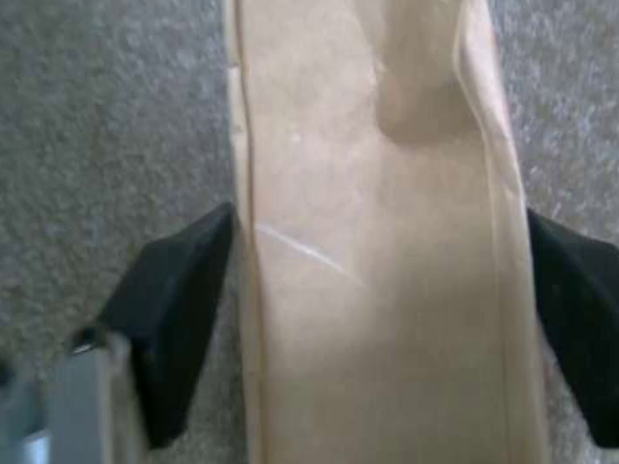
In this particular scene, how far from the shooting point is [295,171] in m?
0.145

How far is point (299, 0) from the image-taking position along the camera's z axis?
150 millimetres

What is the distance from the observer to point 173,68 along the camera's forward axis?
0.551 feet

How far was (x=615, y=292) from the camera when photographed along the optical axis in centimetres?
8.9

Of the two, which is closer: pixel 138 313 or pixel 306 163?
pixel 138 313

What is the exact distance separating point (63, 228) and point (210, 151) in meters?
0.058

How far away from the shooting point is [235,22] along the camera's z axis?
15.0 centimetres

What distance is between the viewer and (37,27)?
0.166 meters

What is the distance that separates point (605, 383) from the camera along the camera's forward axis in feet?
0.293

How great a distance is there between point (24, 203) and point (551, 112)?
211mm

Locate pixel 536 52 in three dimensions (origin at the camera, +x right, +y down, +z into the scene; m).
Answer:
(0.098, -0.058, 0.176)

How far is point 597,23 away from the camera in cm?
17.7

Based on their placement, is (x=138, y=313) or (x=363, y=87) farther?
(x=363, y=87)

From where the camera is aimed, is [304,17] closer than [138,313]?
No

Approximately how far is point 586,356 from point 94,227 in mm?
161

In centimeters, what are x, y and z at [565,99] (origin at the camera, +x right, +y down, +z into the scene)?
(11.0, -4.3, 17.4)

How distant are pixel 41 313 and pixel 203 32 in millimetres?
99

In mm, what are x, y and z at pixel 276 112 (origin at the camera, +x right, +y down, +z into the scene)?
(-11, -31, 147)

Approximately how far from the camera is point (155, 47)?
16.8 centimetres

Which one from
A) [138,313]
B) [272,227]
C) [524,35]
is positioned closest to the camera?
[138,313]

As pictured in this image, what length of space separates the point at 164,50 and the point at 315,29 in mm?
62

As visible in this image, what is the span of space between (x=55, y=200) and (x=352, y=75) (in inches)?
4.53

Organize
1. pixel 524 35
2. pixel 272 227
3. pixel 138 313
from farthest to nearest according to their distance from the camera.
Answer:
pixel 524 35, pixel 272 227, pixel 138 313
